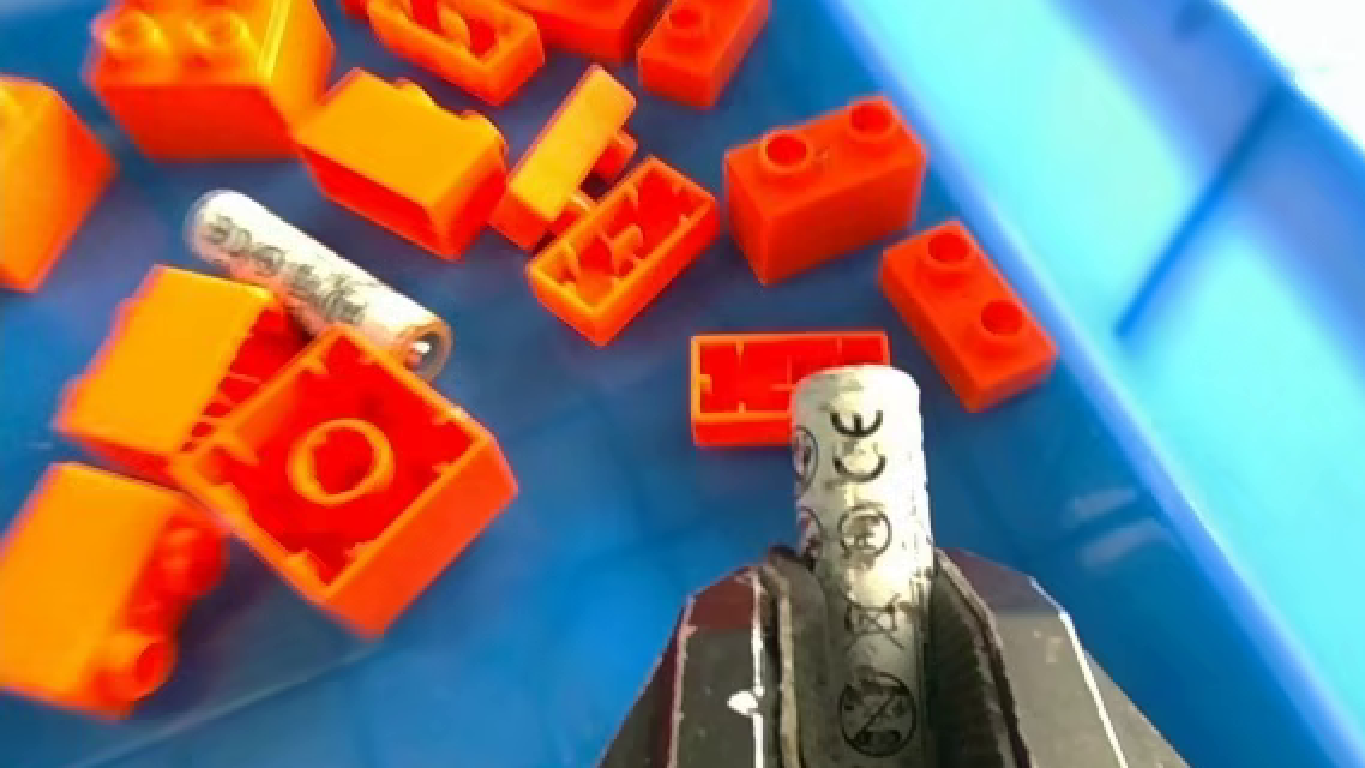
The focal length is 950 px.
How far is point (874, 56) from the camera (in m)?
0.182
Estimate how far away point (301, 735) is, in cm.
13.2
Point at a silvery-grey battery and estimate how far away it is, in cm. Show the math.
Pixel: (236, 236)
Opposite edges: (191, 209), (443, 367)
Apparent size = sqrt((443 - 191)^2 + (367 - 209)^2) = 297 px
Real size: about 5.0 cm
Depth = focal length * real size / apparent size = 950 * 5.0 / 297 = 16.0 cm
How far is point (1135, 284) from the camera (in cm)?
13.8
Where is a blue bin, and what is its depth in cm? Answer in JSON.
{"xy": [1339, 406], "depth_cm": 11.3}
